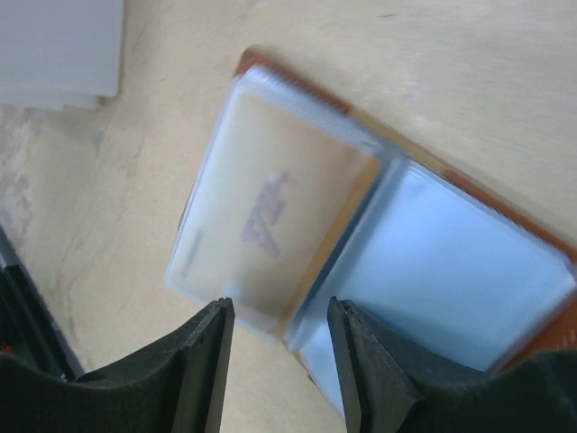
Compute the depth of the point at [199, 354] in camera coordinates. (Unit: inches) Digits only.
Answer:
3.7
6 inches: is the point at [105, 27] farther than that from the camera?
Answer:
yep
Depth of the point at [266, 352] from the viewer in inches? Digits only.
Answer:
7.4
